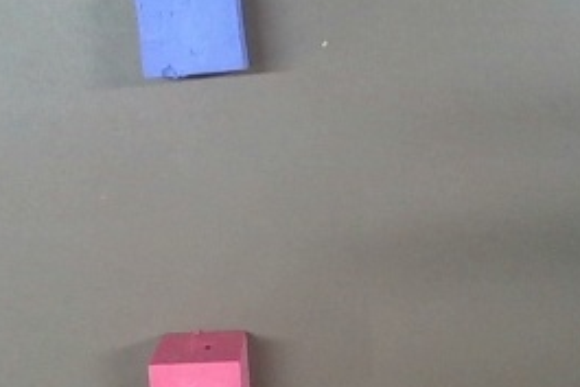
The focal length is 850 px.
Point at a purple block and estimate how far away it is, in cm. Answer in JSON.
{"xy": [193, 12], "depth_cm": 50.9}
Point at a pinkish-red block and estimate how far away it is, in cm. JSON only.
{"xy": [198, 366], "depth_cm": 54.6}
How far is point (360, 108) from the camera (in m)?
0.571
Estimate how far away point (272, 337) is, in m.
0.602
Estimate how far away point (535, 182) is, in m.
0.576
